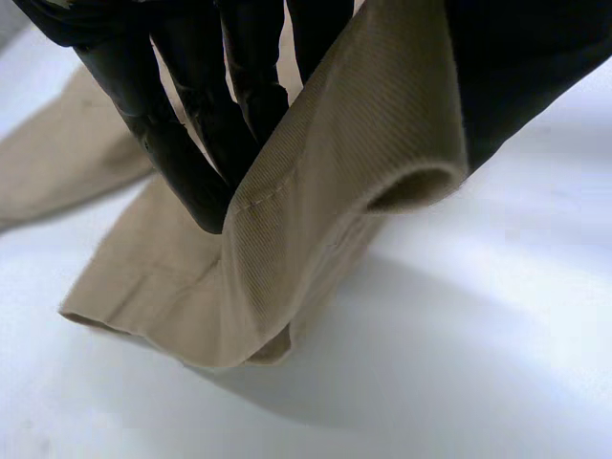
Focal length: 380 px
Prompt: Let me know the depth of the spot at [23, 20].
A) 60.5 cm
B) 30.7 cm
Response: A)

